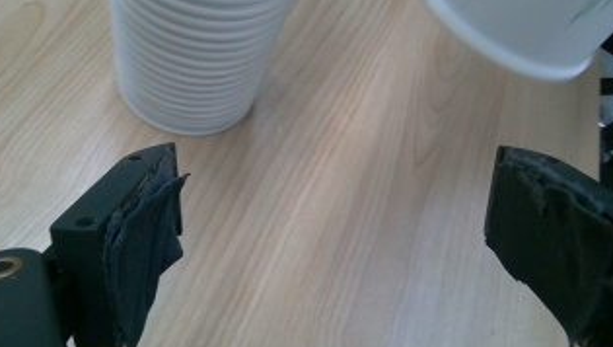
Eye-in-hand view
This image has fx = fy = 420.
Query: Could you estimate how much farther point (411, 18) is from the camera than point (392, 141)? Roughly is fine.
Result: 56 mm.
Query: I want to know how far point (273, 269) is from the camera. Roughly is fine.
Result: 193 mm.
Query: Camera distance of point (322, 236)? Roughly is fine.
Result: 208 mm.
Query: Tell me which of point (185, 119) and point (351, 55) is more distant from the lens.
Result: Point (351, 55).
